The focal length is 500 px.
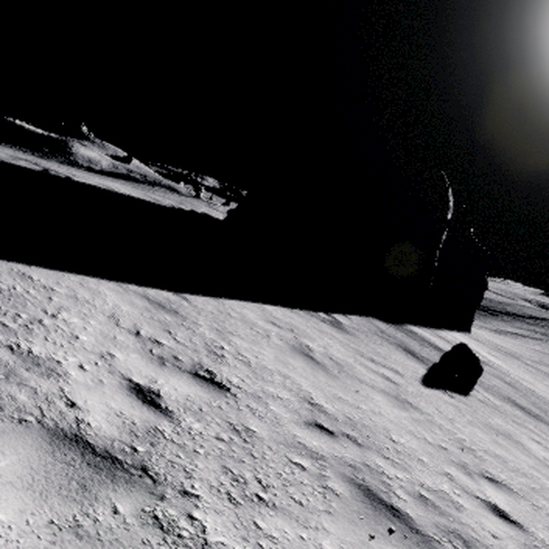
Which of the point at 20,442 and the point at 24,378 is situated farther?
the point at 24,378

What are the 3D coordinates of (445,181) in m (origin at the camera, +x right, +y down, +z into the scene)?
(7.66, -4.03, 21.63)

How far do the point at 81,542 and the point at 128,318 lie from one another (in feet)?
12.7

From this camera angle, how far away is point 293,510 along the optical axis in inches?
145

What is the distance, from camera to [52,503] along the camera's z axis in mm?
2828

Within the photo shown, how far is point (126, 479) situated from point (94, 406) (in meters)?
0.90

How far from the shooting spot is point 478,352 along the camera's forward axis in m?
22.9

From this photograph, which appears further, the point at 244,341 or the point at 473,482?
the point at 244,341

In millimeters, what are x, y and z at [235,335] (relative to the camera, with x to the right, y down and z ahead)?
(-544, 971, 7694)

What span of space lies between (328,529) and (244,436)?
1.26 m

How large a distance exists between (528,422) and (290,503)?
10.7 m

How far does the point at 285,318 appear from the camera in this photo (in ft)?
34.7

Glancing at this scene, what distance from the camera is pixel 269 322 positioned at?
9.50 m

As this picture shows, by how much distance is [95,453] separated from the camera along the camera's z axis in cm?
343

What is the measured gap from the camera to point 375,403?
24.2 ft

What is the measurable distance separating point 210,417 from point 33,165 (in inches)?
688

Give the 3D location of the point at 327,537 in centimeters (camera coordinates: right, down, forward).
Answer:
(40, 198, 353)

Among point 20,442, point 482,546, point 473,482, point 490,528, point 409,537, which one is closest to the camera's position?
point 20,442

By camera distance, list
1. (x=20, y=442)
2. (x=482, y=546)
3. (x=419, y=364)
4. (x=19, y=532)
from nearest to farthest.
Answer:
(x=19, y=532), (x=20, y=442), (x=482, y=546), (x=419, y=364)

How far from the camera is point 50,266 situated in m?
6.91

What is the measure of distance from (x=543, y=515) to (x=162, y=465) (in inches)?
202

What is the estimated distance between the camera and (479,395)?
39.9 ft

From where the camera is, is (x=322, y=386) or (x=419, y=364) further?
(x=419, y=364)
